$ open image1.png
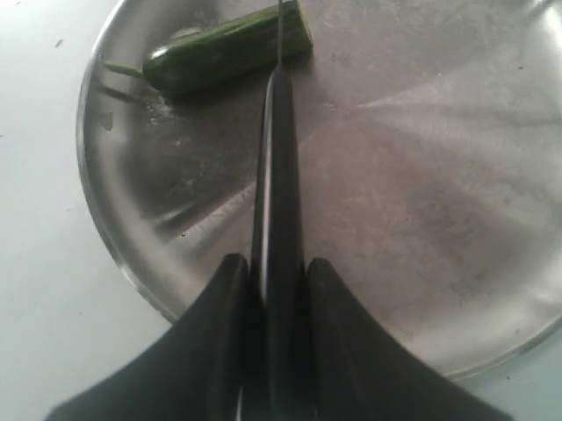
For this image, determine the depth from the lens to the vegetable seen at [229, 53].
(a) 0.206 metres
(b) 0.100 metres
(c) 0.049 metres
a
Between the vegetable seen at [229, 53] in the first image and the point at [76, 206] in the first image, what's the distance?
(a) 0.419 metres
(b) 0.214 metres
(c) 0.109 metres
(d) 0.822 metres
c
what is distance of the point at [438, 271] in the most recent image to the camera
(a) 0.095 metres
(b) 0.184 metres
b
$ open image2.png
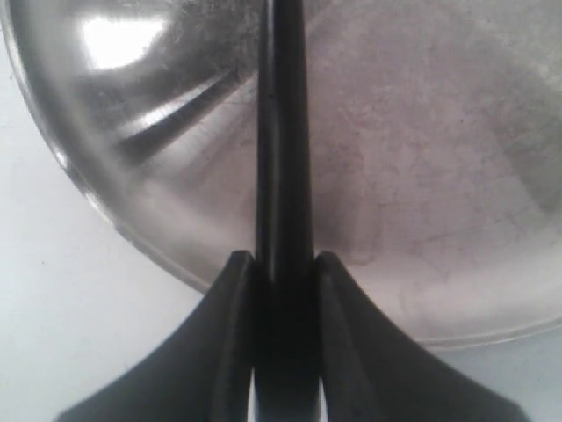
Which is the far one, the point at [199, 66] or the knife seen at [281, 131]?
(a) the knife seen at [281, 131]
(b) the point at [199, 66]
b
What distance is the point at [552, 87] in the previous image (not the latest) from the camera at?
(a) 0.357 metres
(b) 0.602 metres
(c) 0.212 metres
c
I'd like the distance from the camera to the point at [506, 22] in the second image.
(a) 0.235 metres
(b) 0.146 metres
b
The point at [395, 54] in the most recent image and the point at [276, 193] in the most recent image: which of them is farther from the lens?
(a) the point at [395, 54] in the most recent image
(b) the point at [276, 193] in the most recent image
a
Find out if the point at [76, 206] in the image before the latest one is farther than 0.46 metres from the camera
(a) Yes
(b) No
b
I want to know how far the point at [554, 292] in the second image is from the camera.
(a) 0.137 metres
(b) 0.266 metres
a
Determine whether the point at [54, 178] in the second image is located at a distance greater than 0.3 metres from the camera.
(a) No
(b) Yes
a
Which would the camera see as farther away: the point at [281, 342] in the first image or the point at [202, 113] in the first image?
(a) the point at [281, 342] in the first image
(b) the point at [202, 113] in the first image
b
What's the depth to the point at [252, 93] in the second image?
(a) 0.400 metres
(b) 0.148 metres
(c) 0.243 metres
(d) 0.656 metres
b
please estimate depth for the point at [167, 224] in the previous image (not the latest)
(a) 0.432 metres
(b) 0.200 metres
b
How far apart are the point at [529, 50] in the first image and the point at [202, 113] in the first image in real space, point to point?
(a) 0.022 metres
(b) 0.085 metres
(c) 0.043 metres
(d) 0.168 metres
d
